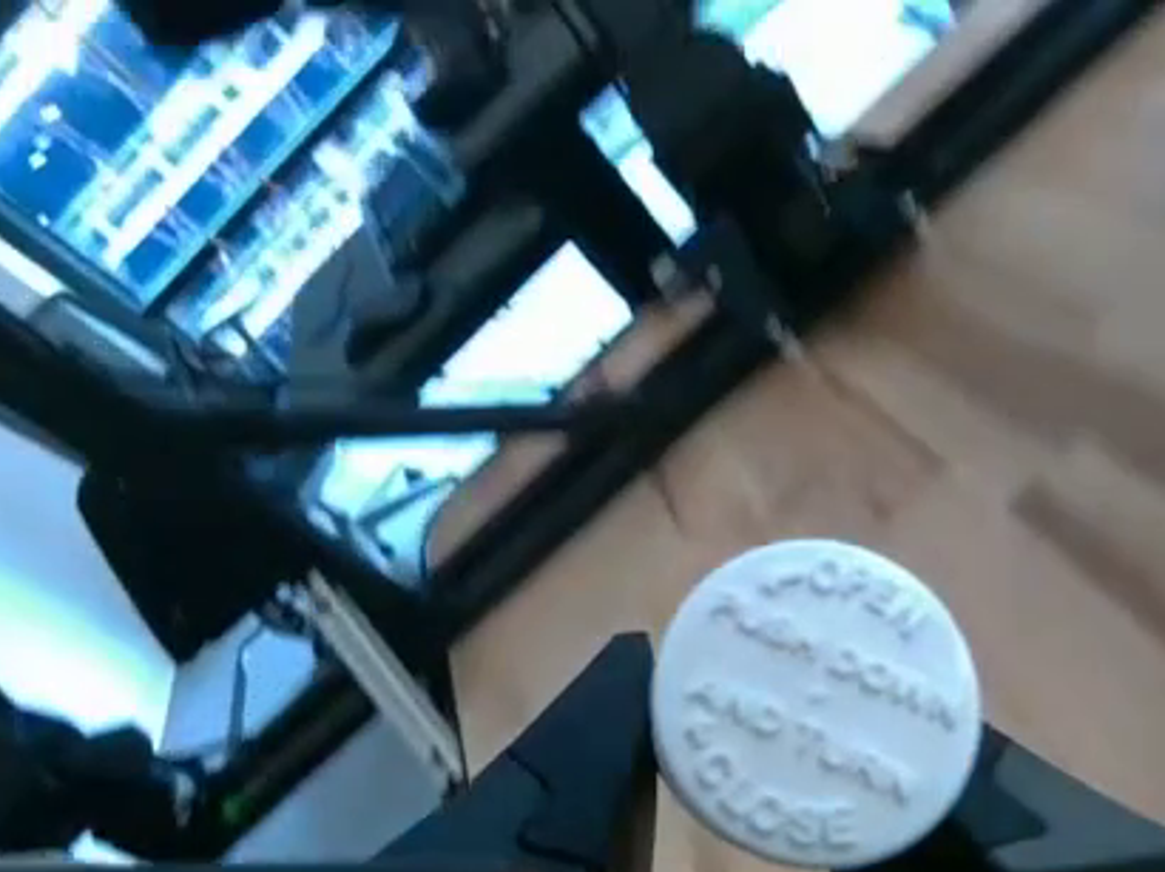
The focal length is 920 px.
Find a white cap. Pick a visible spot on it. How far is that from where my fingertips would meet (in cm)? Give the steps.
Where the fingertips would meet: at (737, 669), depth ≈ 10.9 cm
White cap: at (816, 720), depth ≈ 6.6 cm
Ahead = object depth - fingertip depth = 6.6 - 10.9 = -4.3 cm
Right of the fingertips ≈ 0.2 cm
Down from the fingertips ≈ -0.4 cm
Distance = √(ahead² + right² + down²) = √((-4.3)² + 0.2² + (-0.4)²) = 4.3 cm
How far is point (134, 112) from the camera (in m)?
3.038
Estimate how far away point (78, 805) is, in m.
0.615
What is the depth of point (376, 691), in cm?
56.1
